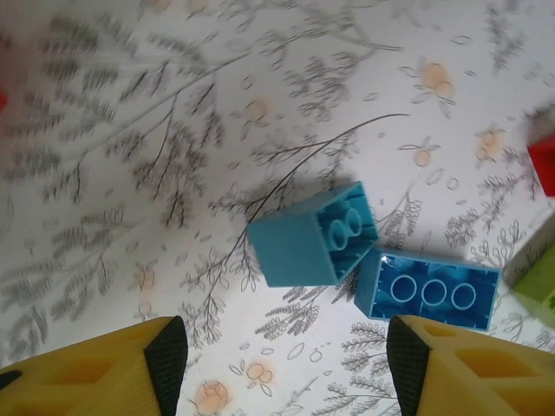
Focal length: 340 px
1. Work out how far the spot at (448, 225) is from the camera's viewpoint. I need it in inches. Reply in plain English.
The camera is separated from the spot at (448, 225) by 7.1 in.
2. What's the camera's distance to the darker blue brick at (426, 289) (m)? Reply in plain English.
The z-distance from the camera to the darker blue brick at (426, 289) is 0.164 m.
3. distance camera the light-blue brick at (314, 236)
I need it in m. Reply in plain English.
The light-blue brick at (314, 236) appears at a camera distance of 0.132 m.
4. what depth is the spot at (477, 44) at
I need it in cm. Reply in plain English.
The range from the camera to the spot at (477, 44) is 17.5 cm.
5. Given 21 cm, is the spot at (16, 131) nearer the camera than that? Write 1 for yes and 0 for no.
1
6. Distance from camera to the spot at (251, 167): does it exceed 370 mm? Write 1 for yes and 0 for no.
0
